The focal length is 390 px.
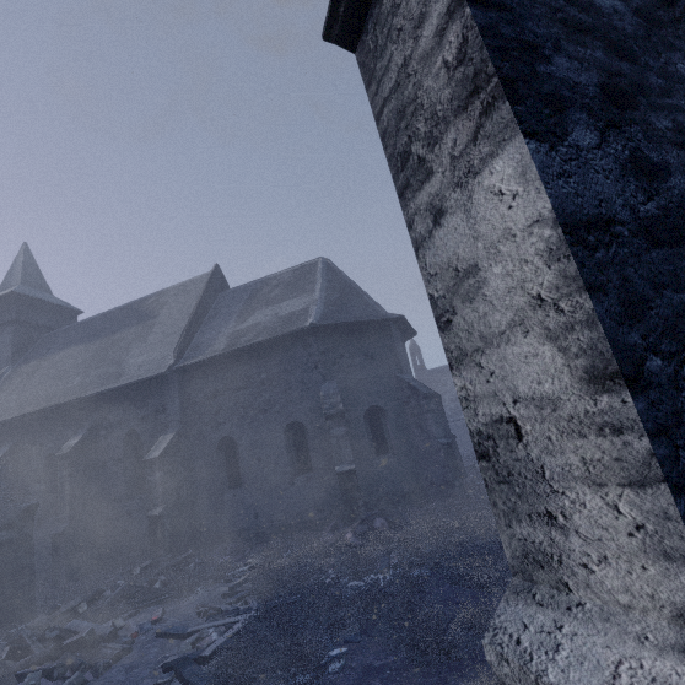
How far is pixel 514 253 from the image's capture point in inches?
43.8

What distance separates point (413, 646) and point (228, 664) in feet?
8.37

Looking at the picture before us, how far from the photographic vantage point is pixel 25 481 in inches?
686

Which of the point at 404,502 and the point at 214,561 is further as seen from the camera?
the point at 404,502

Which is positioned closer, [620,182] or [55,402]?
[620,182]

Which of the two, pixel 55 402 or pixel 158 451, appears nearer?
pixel 158 451

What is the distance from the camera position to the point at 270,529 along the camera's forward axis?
13.9m

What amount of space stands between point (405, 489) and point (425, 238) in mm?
13913

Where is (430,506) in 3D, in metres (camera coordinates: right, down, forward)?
(2.83, 5.27, 12.49)

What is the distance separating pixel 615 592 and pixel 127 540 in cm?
1824

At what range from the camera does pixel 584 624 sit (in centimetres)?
98

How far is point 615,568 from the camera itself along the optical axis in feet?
3.08

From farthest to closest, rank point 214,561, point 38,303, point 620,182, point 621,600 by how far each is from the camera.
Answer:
point 38,303
point 214,561
point 620,182
point 621,600

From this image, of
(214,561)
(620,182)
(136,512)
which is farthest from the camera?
(136,512)

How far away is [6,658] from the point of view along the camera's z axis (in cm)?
764

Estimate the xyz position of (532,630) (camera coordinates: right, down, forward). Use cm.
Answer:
(53, 81, 108)

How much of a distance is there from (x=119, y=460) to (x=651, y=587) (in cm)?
1845

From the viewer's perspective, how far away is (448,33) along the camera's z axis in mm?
1258

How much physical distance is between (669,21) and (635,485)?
1.97 meters

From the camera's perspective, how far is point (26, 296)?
23955 mm

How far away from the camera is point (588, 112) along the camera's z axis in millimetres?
1192

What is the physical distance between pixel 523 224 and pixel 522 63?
515mm

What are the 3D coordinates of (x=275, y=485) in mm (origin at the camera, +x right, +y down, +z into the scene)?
(-2382, 5145, 14151)
